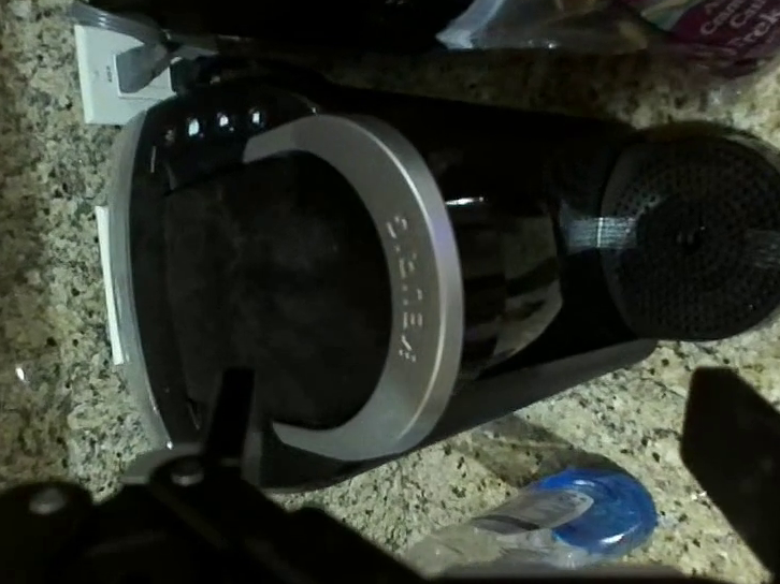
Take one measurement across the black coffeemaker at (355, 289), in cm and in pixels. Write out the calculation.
Actual span ~ 35.4 cm
Opposite edges: (111, 256), (719, 338)
Span in the image = sqrt((719 - 111)**2 + (338 - 256)**2) = 614 px
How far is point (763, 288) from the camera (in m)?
0.446
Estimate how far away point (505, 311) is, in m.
0.322
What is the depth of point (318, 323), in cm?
29.0
